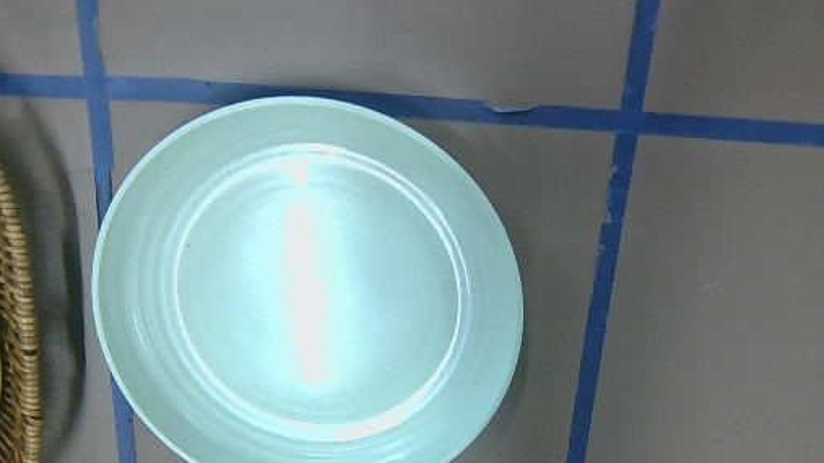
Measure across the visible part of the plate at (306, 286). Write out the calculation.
Actual size ~ 19.5 cm
Opposite edges: (93, 299), (520, 299)
Size in pixels = 520 - 93 = 427 px
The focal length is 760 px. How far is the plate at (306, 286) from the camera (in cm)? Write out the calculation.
Distance = focal length * actual size / size in pixels = 760 * 19.5 / 427 = 34.7 cm
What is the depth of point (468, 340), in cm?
36.3
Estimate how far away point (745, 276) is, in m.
0.360
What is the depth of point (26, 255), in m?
0.330
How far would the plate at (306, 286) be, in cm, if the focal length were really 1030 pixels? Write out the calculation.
Distance = focal length * actual size / size in pixels = 1030 * 19.5 / 427 = 47.0 cm
